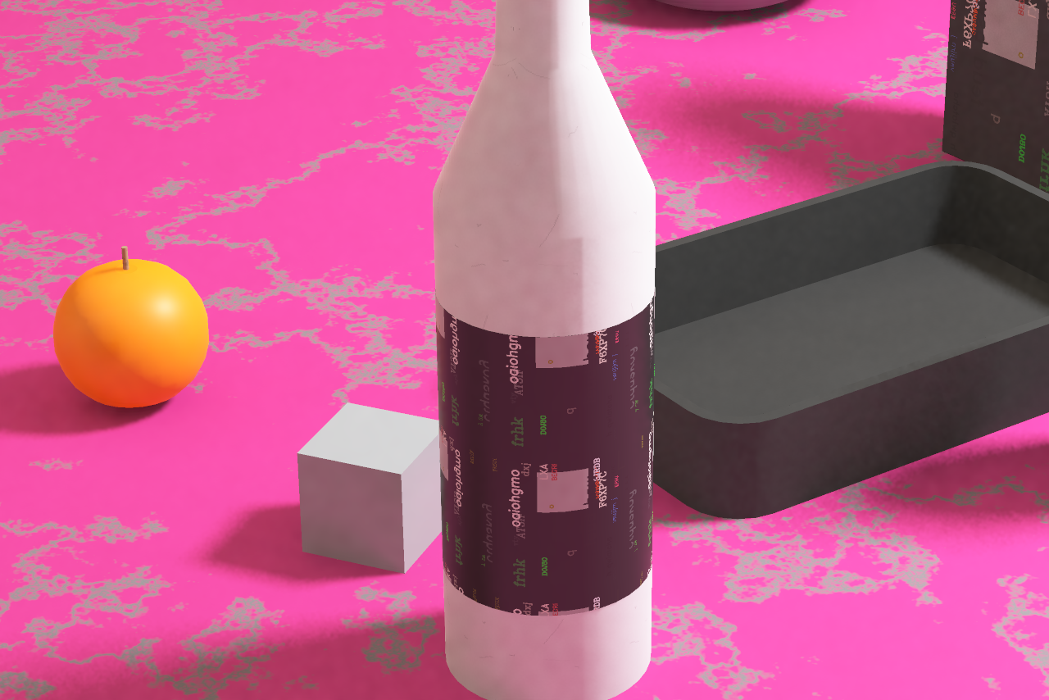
Q1. Estimate how far from the lens the tray at pixel 843,325 is. (in m)
A1. Around 1.30m

Q2. Depth ordering question: point 189,243 in front of the cube at pixel 371,488 relative to the camera?
A2. Nope

Q3. Camera-to-point 401,429 range? (in m)
A3. Around 1.13m

Q4. Check whether the distance from the camera to point 897,570 exceeds 0.89m.
A4. Yep

Q5. How far from the camera would you say point 672,284 is? (in m)
A5. Around 1.29m

Q6. How far from the camera would you say point 256,500 is? (in m)
A6. Around 1.17m

